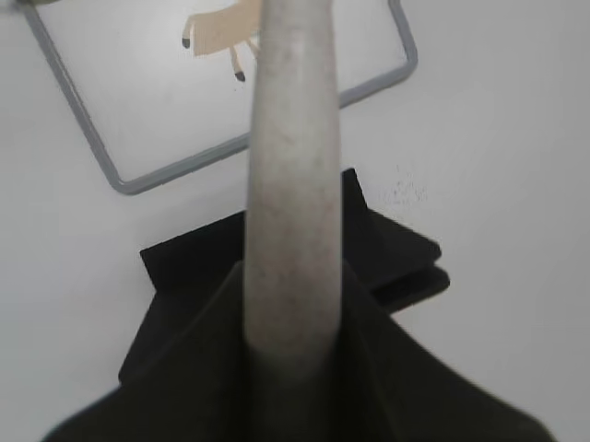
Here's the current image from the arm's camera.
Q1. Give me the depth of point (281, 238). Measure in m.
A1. 0.083 m

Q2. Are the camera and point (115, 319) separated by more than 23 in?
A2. no

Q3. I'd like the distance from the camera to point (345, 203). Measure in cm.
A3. 32.3 cm

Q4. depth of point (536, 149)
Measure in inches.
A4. 13.3 in

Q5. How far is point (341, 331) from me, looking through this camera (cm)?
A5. 8.9 cm

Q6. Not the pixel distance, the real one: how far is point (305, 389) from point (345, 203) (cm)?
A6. 24.3 cm

